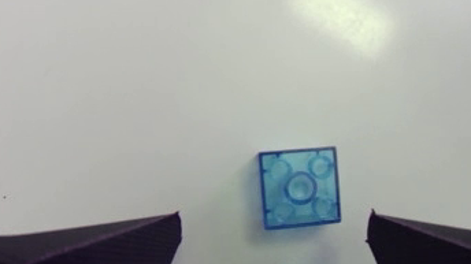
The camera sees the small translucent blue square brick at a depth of 12.1 cm.
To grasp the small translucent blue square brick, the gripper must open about 3.0 cm.
